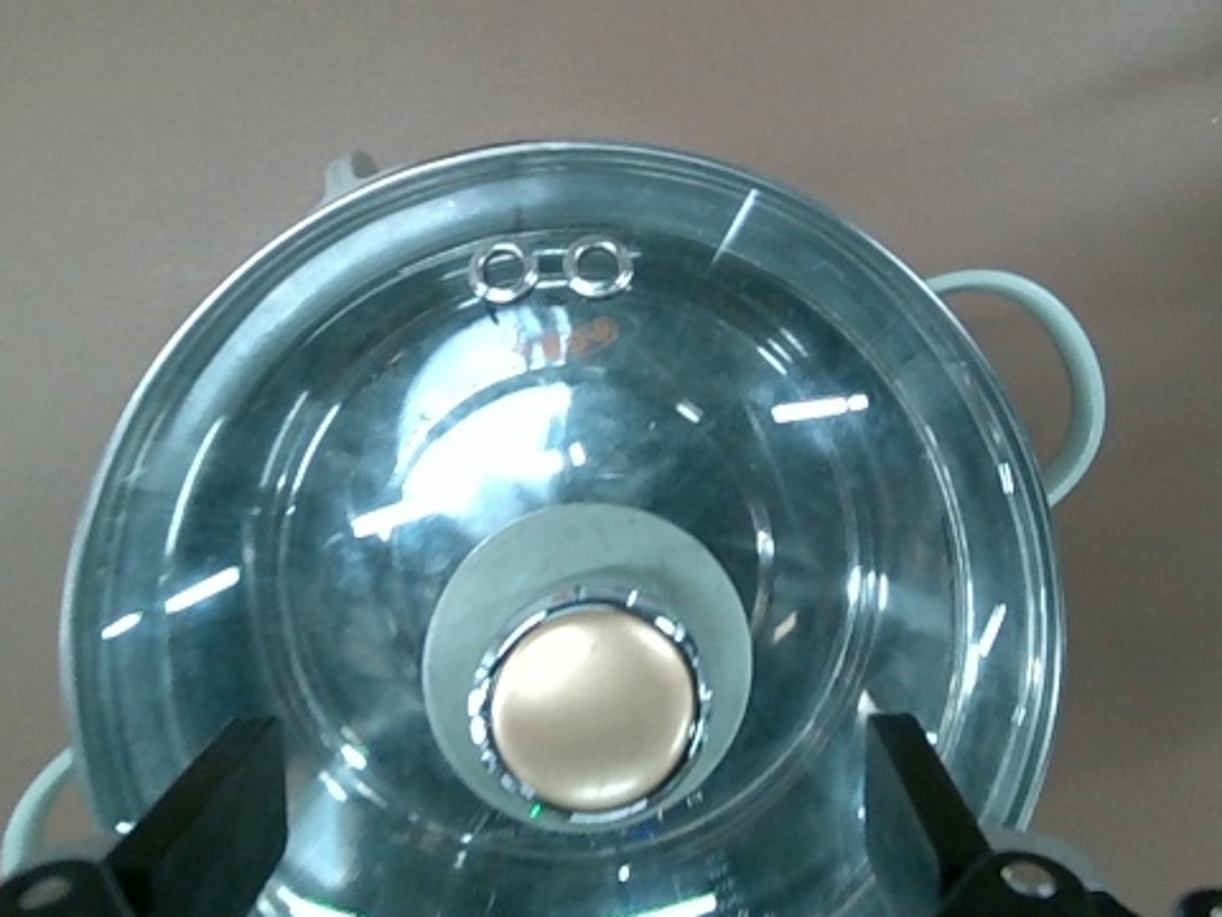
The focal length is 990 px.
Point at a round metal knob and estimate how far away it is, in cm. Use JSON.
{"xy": [594, 709], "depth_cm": 17.9}
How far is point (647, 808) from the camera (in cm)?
18.2
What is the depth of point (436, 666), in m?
0.192
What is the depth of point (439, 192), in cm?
22.8
